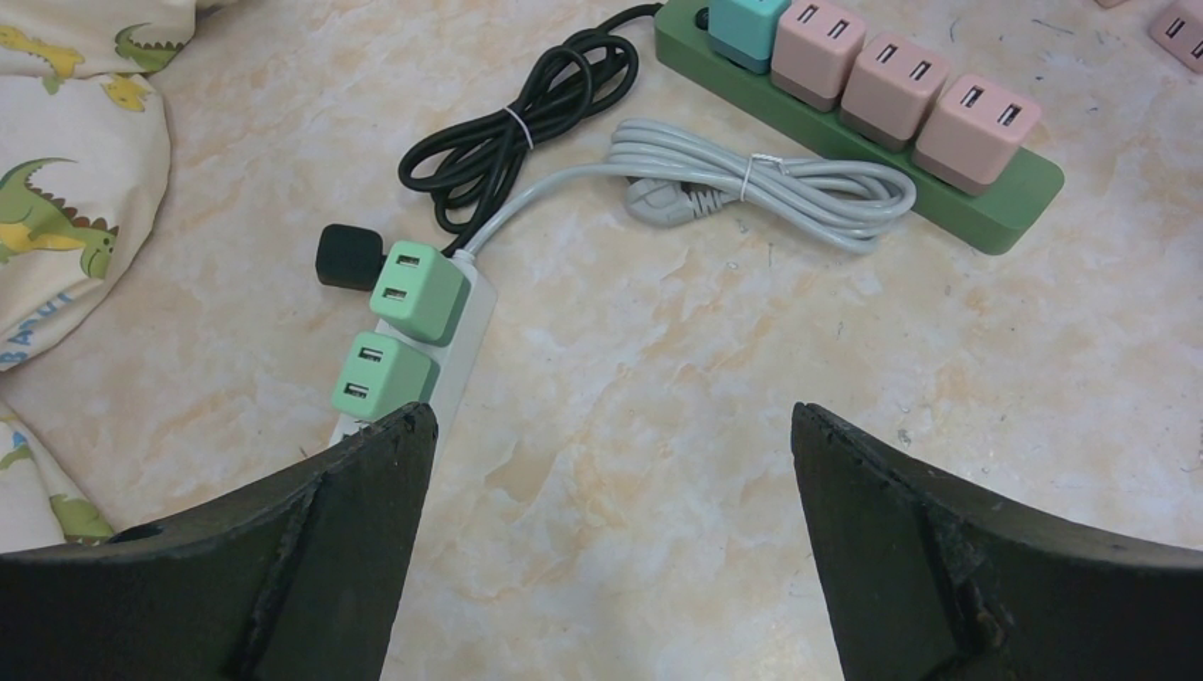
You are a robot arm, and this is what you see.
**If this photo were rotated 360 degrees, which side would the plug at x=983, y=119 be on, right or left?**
Right.

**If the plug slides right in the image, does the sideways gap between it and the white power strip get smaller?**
No.

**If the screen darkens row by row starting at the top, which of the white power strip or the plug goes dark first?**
The plug.

